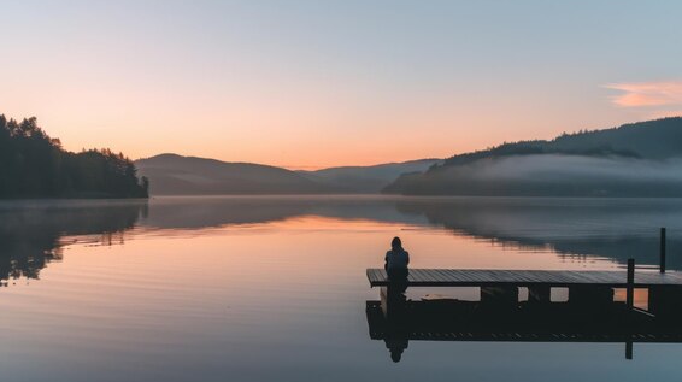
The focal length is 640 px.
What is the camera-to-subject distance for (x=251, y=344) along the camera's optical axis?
20.5m

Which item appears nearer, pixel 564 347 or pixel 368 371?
pixel 368 371

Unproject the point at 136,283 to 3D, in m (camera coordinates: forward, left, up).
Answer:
(33.10, 10.70, -4.86)

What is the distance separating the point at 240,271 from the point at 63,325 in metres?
16.0

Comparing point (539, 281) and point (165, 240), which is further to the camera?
point (165, 240)

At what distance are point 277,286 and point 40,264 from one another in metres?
18.1

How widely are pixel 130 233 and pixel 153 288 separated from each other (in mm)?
40827

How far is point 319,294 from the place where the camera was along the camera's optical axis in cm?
3036

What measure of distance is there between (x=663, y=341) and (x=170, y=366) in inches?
654

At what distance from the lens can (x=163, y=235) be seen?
6643 centimetres

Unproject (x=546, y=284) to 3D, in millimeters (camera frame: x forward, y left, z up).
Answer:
(24762, -7950, -3643)

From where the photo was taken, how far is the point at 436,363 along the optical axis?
18.8 metres

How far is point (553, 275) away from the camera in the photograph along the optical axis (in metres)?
26.6

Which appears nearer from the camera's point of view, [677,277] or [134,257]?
[677,277]

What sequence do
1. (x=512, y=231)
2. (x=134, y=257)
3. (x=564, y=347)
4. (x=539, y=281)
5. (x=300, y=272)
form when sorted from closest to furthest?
(x=564, y=347) < (x=539, y=281) < (x=300, y=272) < (x=134, y=257) < (x=512, y=231)

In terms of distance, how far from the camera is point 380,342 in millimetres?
21200

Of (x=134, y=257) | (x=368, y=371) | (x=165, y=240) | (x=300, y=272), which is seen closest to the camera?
(x=368, y=371)

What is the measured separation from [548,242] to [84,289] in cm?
4353

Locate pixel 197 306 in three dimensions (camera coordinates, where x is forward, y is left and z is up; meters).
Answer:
(26.45, 6.02, -4.84)

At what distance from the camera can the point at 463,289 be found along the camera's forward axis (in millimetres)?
32233

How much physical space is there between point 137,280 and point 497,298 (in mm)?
19341

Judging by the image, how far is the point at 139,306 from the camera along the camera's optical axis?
2638cm

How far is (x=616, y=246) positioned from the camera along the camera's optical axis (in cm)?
5854
